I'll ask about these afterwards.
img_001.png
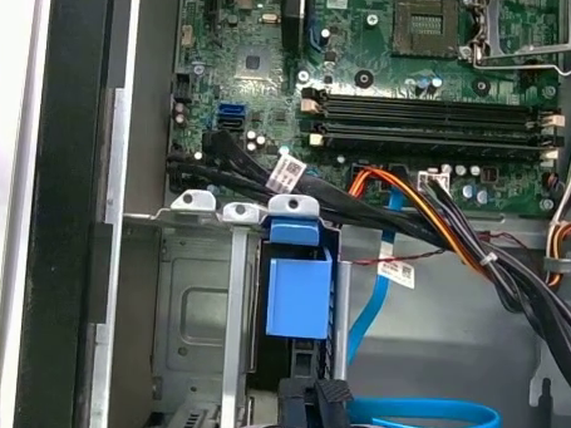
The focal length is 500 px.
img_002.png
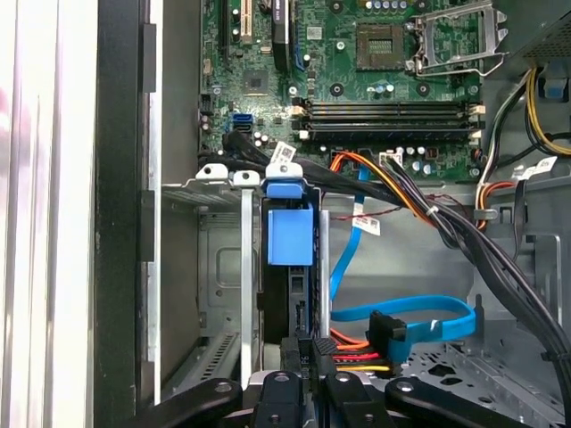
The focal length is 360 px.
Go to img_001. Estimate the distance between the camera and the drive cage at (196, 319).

Looking through the camera, the drive cage at (196, 319) is about 32.0 centimeters away.

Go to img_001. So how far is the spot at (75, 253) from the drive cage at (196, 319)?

From the spot at (75, 253) to the drive cage at (196, 319) it is 17.7 centimeters.

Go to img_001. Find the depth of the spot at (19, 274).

From where the picture was taken, the spot at (19, 274) is about 32.7 centimeters away.

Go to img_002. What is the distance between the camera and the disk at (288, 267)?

The range from the camera to the disk at (288, 267) is 17.0 centimeters.

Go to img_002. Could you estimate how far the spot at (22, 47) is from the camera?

The distance between the camera and the spot at (22, 47) comes out to 33.7 centimeters.

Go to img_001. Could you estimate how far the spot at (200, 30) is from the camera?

Along the camera's viewing axis, the spot at (200, 30) is 31.7 centimeters out.

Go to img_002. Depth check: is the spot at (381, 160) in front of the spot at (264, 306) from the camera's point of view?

no

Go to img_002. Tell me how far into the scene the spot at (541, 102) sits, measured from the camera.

The range from the camera to the spot at (541, 102) is 31.4 centimeters.

